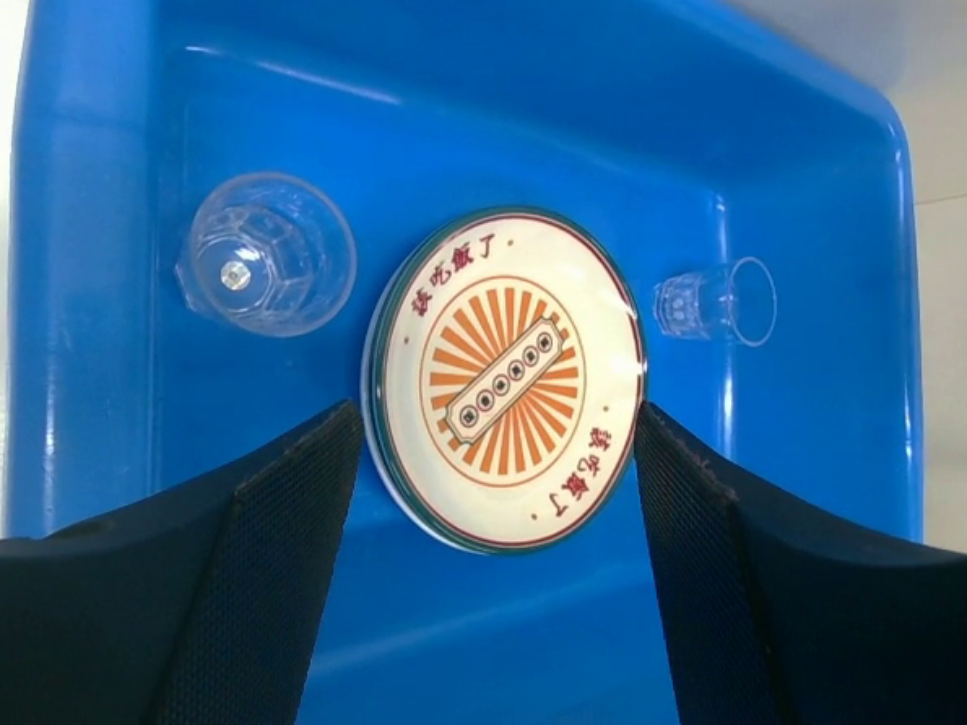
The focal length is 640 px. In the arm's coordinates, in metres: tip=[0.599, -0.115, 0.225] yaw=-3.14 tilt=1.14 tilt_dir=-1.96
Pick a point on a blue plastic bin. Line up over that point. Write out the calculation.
Blue plastic bin: at (434, 83)
Going straight down, the gripper lands at: (241, 411)
Error right in the image ≈ 0.084 m
Error up in the image ≈ 0.182 m
Image right, in the arm's axes = (cos(yaw), sin(yaw)) = (cos(-3.14), sin(-3.14)) = (-1.000, -0.002)
Image up, in the arm's axes = (-sin(yaw), cos(yaw)) = (0.002, -1.000)
Move = error right × image right + error up × image up = 0.084 × (-1.000, -0.002) + 0.182 × (0.002, -1.000) = (-0.084, -0.182) m
New position = tip + move = (0.599, -0.115) + (-0.084, -0.182) = (0.515, -0.297) m
Length of the move = √((-0.084)² + (-0.182)²) = 0.200 m
Lined up before moving (within 0.02 m)? 0.200 ≥ 0.02, so no
